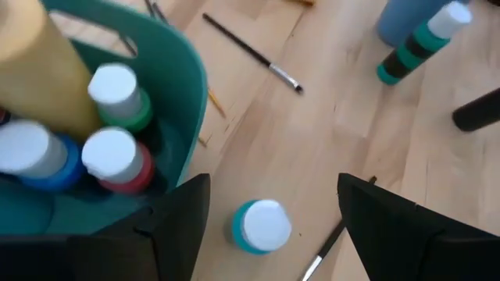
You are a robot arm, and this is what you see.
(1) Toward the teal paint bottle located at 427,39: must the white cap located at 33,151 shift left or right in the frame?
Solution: Right.
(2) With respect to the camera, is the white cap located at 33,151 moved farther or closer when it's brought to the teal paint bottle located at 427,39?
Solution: Farther.
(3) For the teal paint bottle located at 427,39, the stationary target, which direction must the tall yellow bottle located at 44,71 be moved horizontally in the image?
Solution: Right.
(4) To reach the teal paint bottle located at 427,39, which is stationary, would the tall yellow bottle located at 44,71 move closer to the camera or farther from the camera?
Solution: Farther.
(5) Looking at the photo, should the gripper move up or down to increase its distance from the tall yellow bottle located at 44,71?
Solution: Down.
